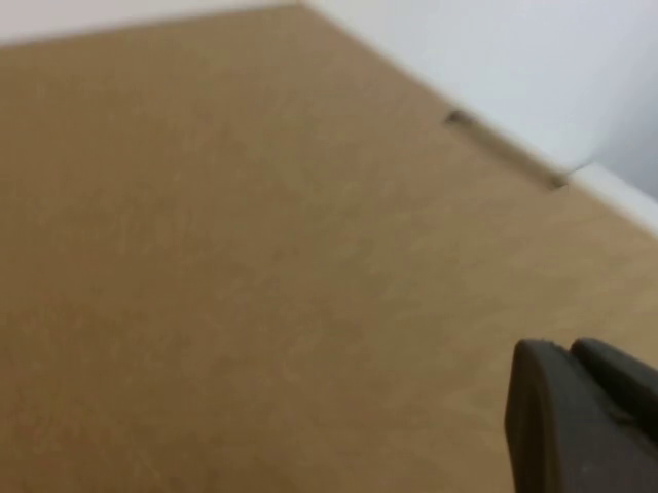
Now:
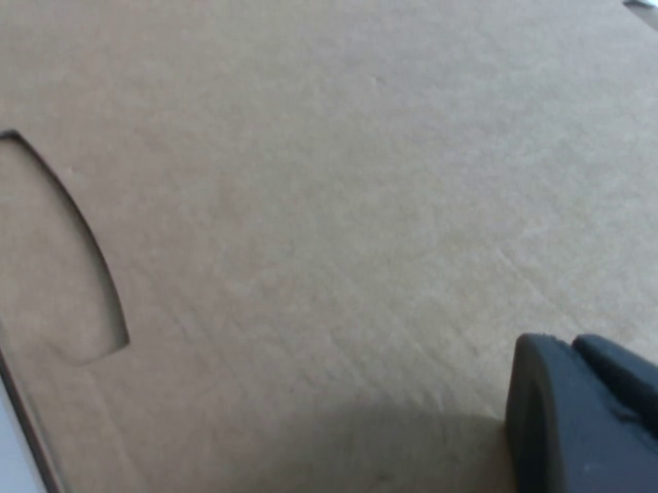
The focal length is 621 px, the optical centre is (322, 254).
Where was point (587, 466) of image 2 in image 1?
on the gripper
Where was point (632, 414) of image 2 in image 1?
on the gripper
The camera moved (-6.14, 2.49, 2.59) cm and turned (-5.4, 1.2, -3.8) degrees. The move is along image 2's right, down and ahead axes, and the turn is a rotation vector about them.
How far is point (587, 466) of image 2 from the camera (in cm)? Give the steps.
Same point in image 1: it moves with the camera, so can't triangulate
Estimated depth ≈ 7.3 cm
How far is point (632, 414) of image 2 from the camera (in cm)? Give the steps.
Same point in image 1: it moves with the camera, so can't triangulate
Estimated depth ≈ 8.7 cm
